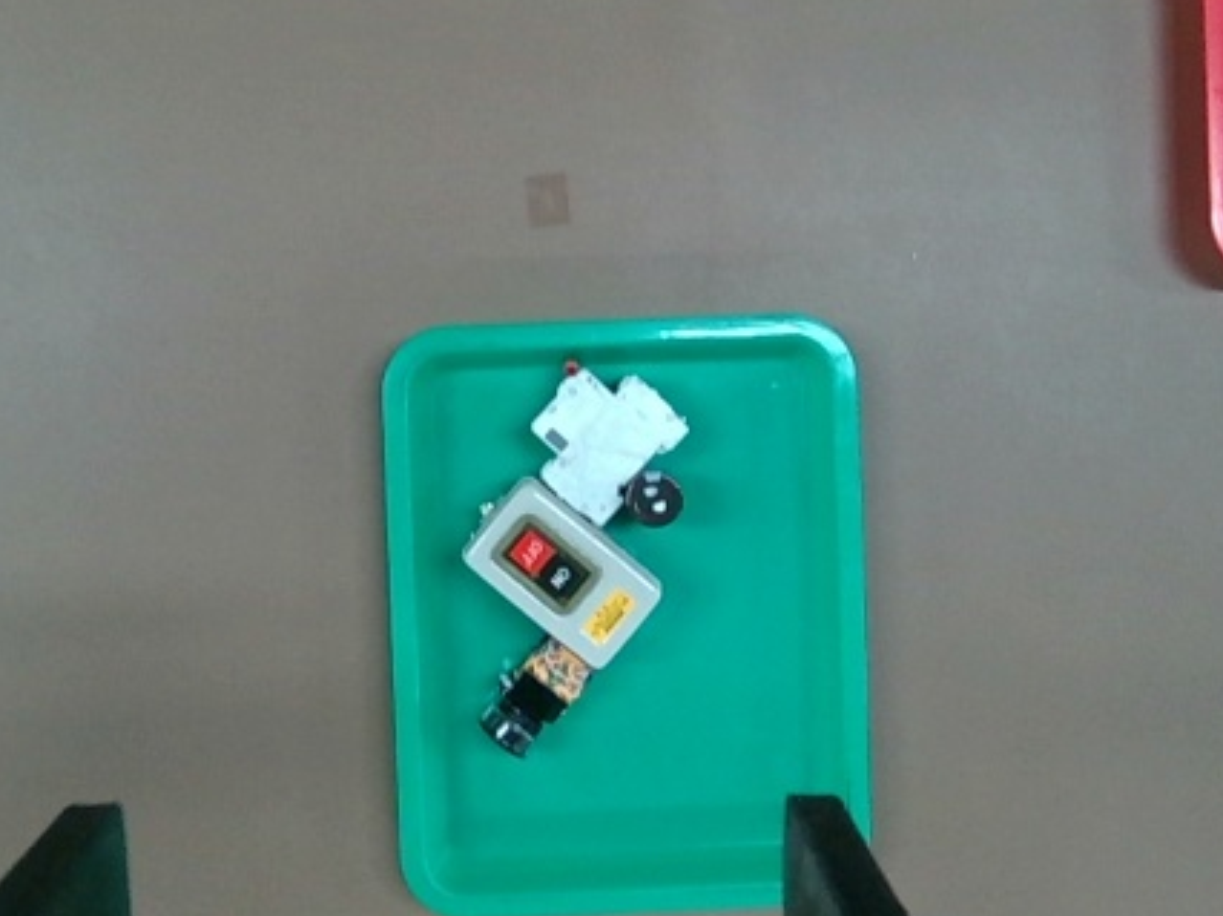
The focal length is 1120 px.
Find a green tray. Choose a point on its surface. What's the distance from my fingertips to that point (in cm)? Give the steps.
Where the fingertips would meet: at (461, 820), depth ~ 16.4 cm
Green tray: at (753, 788), depth ~ 64.4 cm
Ahead = object depth - fingertip depth = 64.4 - 16.4 = 48.0 cm
Right of the fingertips ~ 13.9 cm
Down from the fingertips ~ 16.3 cm
Total distance = sqrt(ahead**2 + right**2 + down**2) = sqrt(48.0**2 + 13.9**2 + 16.3**2) = 52.6 cm
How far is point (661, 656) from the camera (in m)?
0.64
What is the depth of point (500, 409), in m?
0.64
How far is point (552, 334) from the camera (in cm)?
61.9
